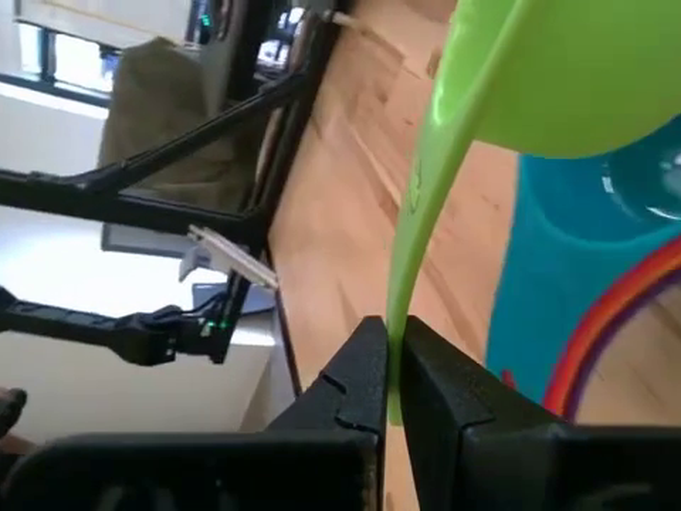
depth of the surface at (67, 399)
Use a full sentence.
The camera is separated from the surface at (67, 399) by 303.8 centimetres.
I need to know which of the surface at (139, 325) and the surface at (393, 446) is farther from the camera. Use a full sentence.
When the surface at (139, 325) and the surface at (393, 446) are compared by camera distance, the farther is the surface at (139, 325).
What's the camera's distance to the surface at (183, 239)? Use a full sentence.
From the viewpoint of this photo, the surface at (183, 239) is 195.0 centimetres away.
When you look at this photo, can you tell me which of the two, the surface at (585, 68) or the surface at (6, 271), is positioned farther away from the camera that took it? Use a full sentence.
As for the surface at (585, 68) and the surface at (6, 271), the farther away is the surface at (6, 271).
For this image, determine the depth of the surface at (214, 122). Use a full sentence.
The z-distance from the camera to the surface at (214, 122) is 56.3 centimetres.
